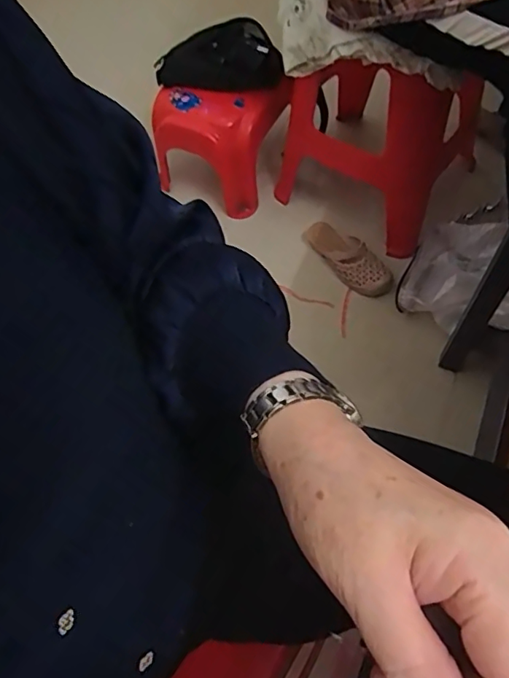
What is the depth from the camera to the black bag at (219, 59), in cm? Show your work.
Opposite edges: (155, 68), (279, 50)
True span parallel to the image plane ≈ 27.9 cm
Span in pixels = √((279 - 155)² + (68 - 50)²) = 125 px
Focal length ≈ 530 px
Depth = focal length × true span / span in pixels = 530 × 27.9 / 125 = 118.3 cm
